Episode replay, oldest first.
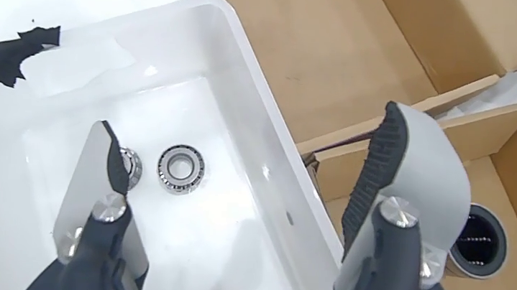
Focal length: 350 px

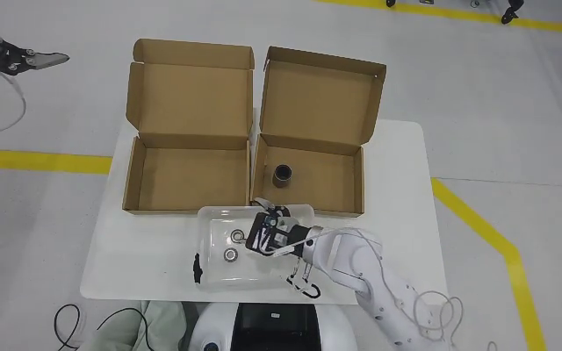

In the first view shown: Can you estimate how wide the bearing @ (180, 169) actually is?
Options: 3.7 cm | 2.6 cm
3.7 cm
